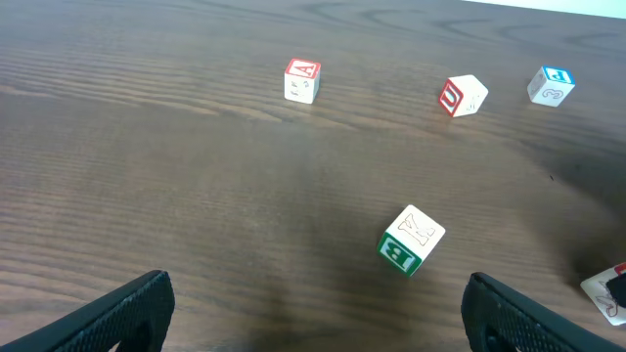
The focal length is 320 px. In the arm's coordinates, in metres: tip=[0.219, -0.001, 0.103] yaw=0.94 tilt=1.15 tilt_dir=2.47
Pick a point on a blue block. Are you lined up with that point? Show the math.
Blue block: pixel (551, 85)
Where the gripper would land if it went straight down: below the picture
Gap right in the picture ≈ 0.265 m
Gap up in the picture ≈ 0.260 m
Picture right, in the arm's axes = (cos(yaw), sin(yaw)) = (cos(0.94), sin(0.94)) = (0.590, 0.808)
Picture up, in the arm's axes = (-sin(yaw), cos(yaw)) = (-0.808, 0.590)
Move = gap right · picture right + gap up · picture up = 0.265 · (0.590, 0.808) + 0.260 · (-0.808, 0.590) = (-0.054, 0.368) m
New position = tip + move = (0.219, -0.001) + (-0.054, 0.368) = (0.165, 0.367) m
Length of the move = √((-0.054)² + 0.368²) = 0.372 m
Lined up (within 0.02 m)? 0.372 ≥ 0.02, so no
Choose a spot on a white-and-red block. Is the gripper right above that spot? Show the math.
White-and-red block: pixel (462, 96)
Where the gripper would land if it went straight down: below the picture
Gap right in the picture ≈ 0.152 m
Gap up in the picture ≈ 0.225 m
Picture right, in the arm's axes = (cos(yaw), sin(yaw)) = (cos(0.94), sin(0.94)) = (0.590, 0.808)
Picture up, in the arm's axes = (-sin(yaw), cos(yaw)) = (-0.808, 0.590)
Move = gap right · picture right + gap up · picture up = 0.152 · (0.590, 0.808) + 0.225 · (-0.808, 0.590) = (-0.092, 0.256) m
New position = tip + move = (0.219, -0.001) + (-0.092, 0.256) = (0.127, 0.255) m
Length of the move = √((-0.092)² + 0.256²) = 0.272 m
Lined up (within 0.02 m)? 0.272 ≥ 0.02, so no
